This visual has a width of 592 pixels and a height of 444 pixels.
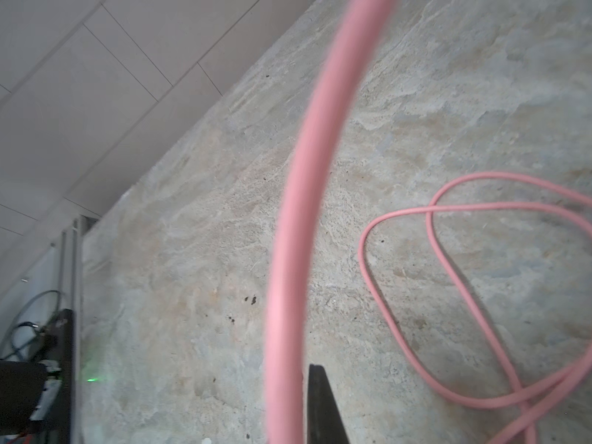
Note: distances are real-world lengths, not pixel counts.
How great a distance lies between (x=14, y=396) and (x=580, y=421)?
433 mm

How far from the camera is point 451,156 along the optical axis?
198 mm

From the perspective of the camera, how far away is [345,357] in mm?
164

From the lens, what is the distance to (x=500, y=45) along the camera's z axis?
0.751 feet

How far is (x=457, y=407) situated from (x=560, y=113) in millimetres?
201

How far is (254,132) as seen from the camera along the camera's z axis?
13.99 inches

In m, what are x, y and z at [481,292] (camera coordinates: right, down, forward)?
(0.114, 0.040, 0.145)

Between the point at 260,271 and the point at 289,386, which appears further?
the point at 260,271

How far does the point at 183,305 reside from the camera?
261 mm

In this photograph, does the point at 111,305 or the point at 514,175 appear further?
the point at 111,305

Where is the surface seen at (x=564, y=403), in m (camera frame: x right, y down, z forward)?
(0.129, 0.081, 0.109)

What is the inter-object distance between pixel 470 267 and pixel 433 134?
4.60 inches

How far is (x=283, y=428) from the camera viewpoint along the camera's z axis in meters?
0.06

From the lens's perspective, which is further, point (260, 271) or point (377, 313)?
point (260, 271)

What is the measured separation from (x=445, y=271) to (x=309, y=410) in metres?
0.13

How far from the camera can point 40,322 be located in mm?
369

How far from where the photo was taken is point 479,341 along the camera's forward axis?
135 millimetres
